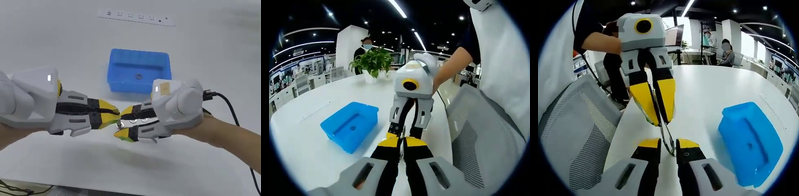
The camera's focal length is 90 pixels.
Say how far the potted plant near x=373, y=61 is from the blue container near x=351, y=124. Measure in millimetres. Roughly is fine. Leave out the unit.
508
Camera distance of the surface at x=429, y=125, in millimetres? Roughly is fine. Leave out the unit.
277
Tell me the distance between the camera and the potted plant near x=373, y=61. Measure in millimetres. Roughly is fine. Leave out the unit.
591
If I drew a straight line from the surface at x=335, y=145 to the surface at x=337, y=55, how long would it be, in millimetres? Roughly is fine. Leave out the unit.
3964
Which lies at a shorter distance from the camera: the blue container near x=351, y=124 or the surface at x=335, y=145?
surface at x=335, y=145
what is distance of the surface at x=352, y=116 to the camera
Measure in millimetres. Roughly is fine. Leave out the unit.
283
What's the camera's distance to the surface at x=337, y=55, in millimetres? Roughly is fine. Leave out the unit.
2538
